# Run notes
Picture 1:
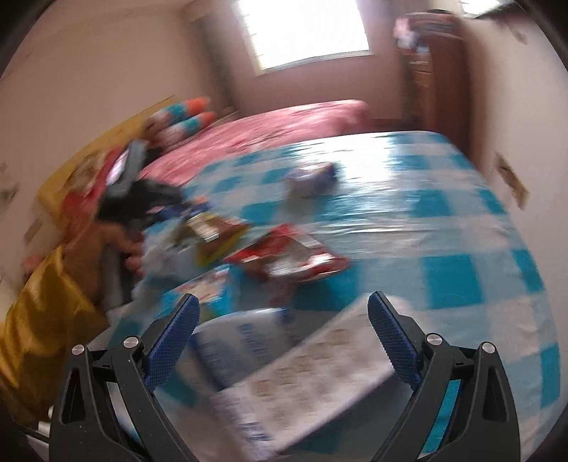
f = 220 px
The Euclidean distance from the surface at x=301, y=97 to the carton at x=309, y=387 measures 284 centimetres.
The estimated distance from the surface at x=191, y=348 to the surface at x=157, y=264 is 16 centimetres.
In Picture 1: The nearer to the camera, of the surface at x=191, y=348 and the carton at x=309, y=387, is the carton at x=309, y=387.
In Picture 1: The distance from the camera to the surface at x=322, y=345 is 12 centimetres.
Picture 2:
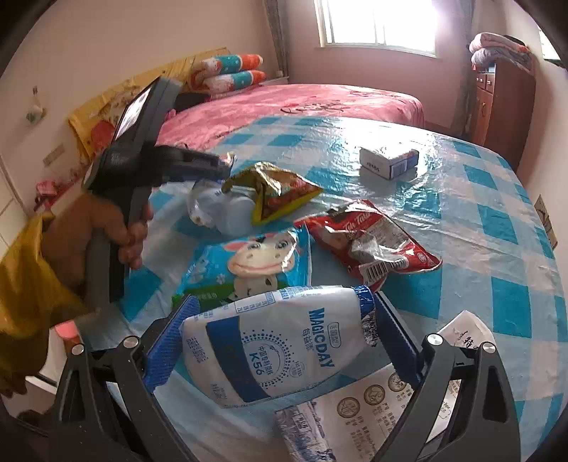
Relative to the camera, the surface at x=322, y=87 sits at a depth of 140 centimetres.
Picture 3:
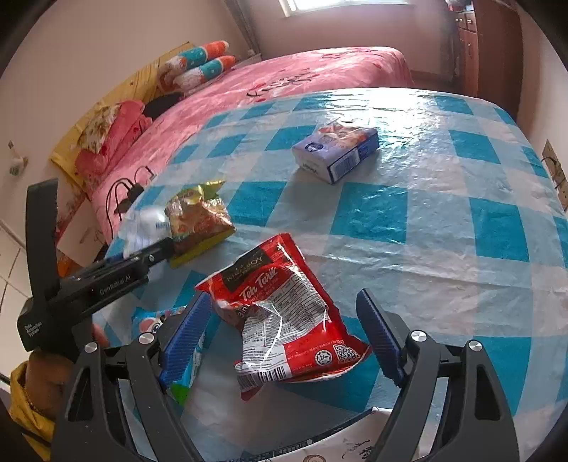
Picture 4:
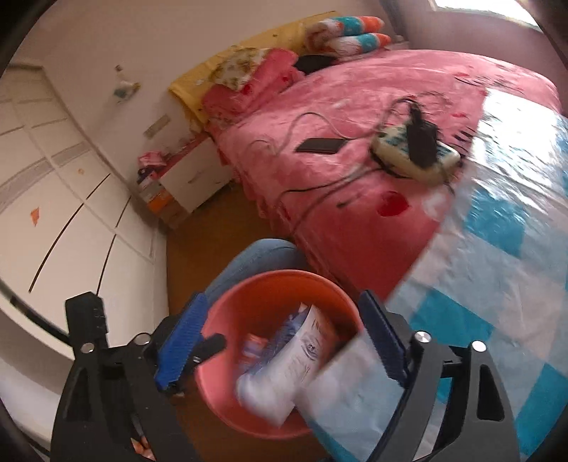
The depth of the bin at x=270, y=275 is 28 centimetres.
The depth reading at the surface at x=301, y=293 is 28 centimetres.
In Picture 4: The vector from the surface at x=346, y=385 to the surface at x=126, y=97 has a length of 212 centimetres.
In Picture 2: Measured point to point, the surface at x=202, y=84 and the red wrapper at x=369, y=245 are 224 centimetres apart.
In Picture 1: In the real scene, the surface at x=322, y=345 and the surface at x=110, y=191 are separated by 24 centimetres, point to point.
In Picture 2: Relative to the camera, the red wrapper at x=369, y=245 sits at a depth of 15 centimetres.
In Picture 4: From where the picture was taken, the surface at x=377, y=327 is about 8 centimetres away.
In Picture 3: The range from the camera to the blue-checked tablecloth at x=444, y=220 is 13 centimetres.
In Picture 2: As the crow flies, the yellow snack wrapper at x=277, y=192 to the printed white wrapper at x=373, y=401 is 18 centimetres.
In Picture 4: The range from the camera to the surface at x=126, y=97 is 117 centimetres.
